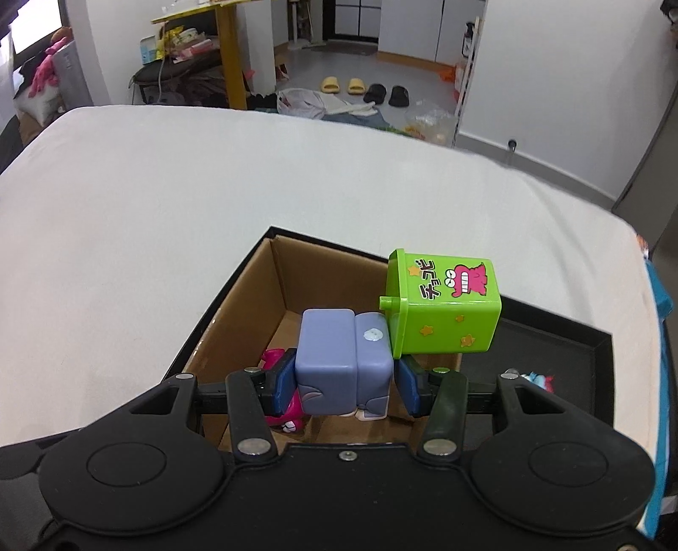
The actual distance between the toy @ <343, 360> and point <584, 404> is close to 30 cm.
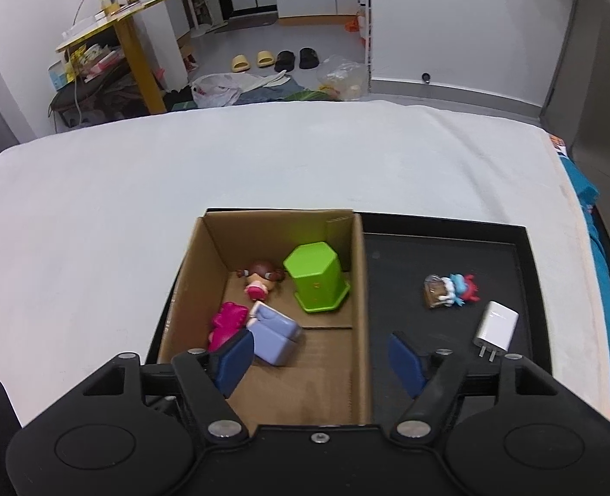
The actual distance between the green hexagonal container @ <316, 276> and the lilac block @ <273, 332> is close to 6 cm.
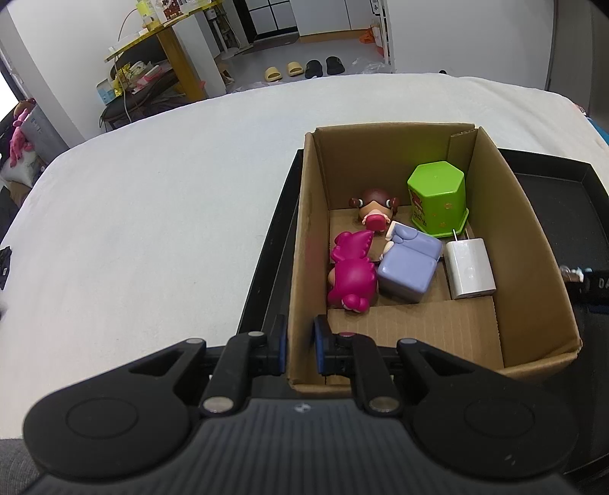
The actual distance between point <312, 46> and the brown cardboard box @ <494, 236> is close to 255 cm.
